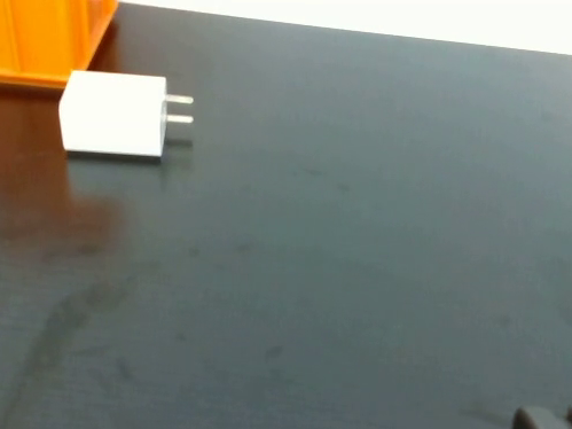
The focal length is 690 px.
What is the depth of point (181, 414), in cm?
26.0
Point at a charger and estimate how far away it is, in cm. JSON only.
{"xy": [112, 115], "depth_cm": 36.8}
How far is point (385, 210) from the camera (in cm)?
37.1
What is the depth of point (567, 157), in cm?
43.1
